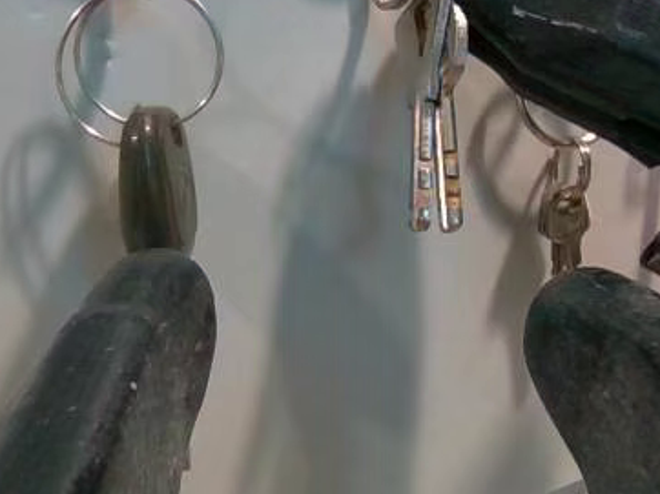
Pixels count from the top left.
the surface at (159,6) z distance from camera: 158 millimeters
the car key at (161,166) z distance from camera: 142 millimeters
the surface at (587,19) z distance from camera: 151 millimeters
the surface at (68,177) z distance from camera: 158 millimeters
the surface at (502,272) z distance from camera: 226 millimeters
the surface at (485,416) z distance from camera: 240 millimeters
